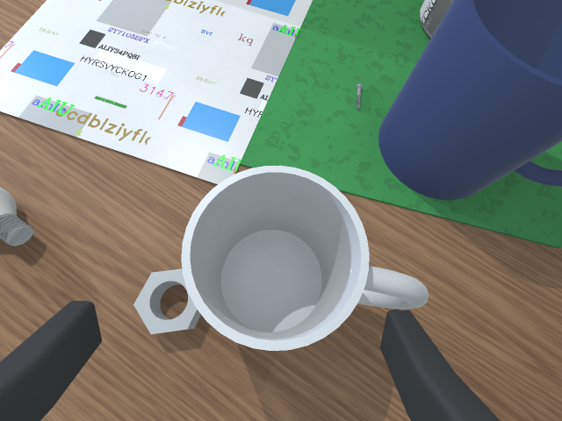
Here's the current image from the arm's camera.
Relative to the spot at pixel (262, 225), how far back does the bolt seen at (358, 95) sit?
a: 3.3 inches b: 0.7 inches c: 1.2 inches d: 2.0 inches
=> d
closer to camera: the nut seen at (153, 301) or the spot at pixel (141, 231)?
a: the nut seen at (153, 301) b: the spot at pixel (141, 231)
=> a
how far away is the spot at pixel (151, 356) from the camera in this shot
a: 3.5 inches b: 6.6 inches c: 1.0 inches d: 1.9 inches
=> b
